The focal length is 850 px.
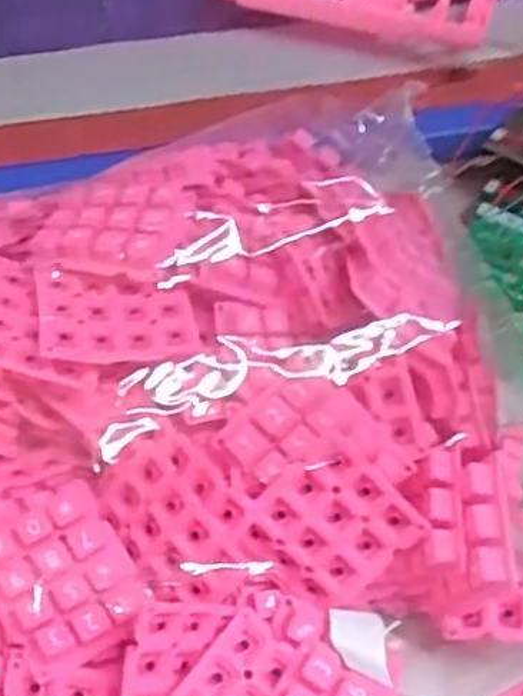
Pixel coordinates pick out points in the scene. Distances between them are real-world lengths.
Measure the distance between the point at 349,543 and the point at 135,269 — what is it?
0.432 feet

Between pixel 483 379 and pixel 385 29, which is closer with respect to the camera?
pixel 483 379

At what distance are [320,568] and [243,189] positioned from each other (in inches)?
6.63

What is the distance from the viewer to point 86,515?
308 mm

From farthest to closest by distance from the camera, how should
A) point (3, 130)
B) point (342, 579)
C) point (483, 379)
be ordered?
point (3, 130), point (483, 379), point (342, 579)

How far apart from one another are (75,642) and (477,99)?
38.7 centimetres

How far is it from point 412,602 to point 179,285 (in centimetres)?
15.1

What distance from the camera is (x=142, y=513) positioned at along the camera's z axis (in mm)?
304

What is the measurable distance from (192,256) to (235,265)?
0.02 m

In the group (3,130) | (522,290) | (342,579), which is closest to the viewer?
(342,579)

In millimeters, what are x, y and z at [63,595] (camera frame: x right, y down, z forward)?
(-70, 88, 292)

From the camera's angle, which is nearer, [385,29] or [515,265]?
[515,265]

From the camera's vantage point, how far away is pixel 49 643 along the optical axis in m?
0.28

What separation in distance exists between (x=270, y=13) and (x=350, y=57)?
5.8cm

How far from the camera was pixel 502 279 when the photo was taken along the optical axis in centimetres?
42.7

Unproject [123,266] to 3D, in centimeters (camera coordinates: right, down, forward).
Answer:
(-5.4, -3.1, 32.8)

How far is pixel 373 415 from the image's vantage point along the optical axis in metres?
0.31

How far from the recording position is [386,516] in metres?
0.30

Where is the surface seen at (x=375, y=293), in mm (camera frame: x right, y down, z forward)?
(42, -20, 322)

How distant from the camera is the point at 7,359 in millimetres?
304

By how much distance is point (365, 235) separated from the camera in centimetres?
34.0

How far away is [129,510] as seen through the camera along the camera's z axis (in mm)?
306

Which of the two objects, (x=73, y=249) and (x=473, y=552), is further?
(x=73, y=249)
